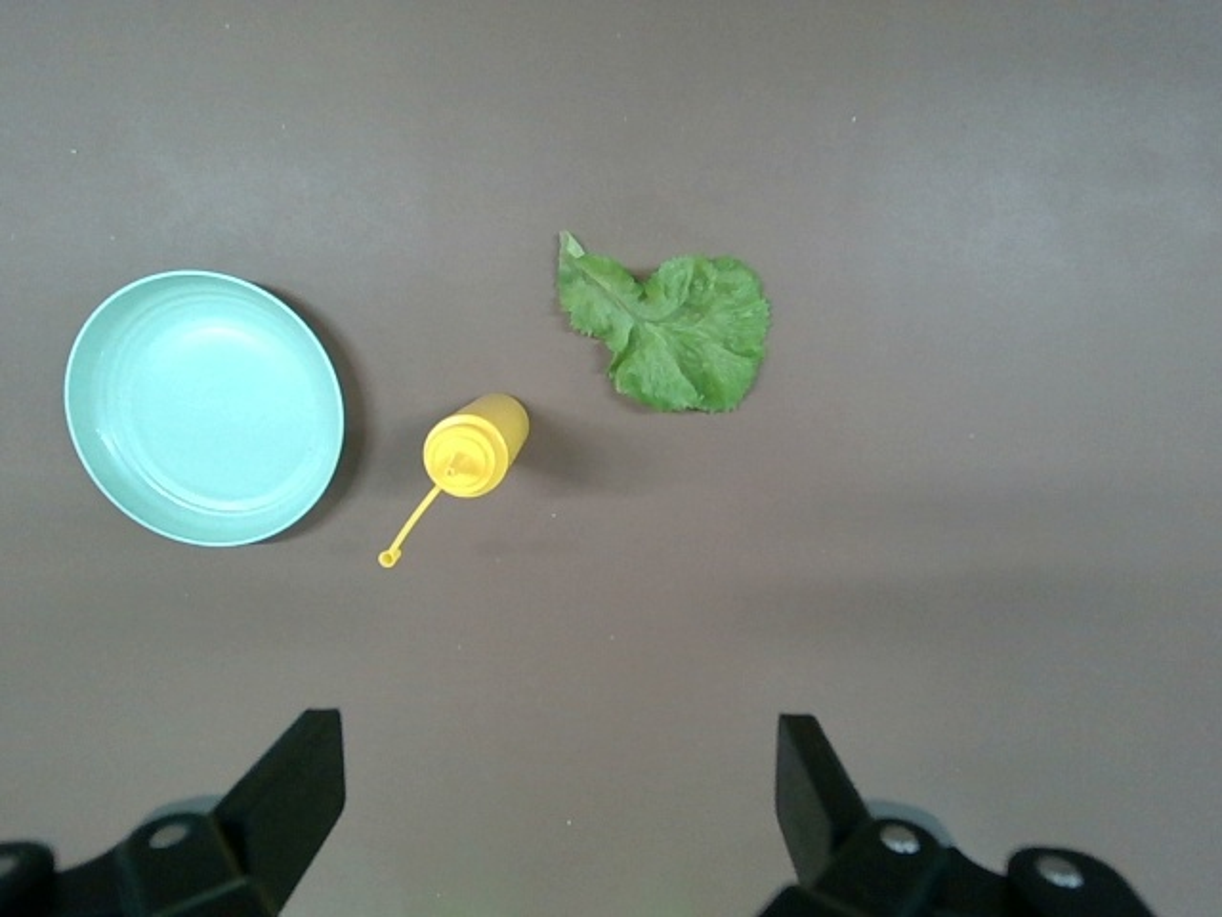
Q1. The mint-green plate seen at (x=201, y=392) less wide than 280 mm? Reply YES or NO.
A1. YES

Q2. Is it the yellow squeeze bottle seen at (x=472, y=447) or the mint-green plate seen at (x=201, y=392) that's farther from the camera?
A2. the mint-green plate

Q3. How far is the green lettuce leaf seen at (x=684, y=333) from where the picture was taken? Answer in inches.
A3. roughly 20.9 in

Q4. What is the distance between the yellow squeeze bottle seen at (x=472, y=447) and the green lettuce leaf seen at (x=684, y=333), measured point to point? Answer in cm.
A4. roughly 20.0 cm

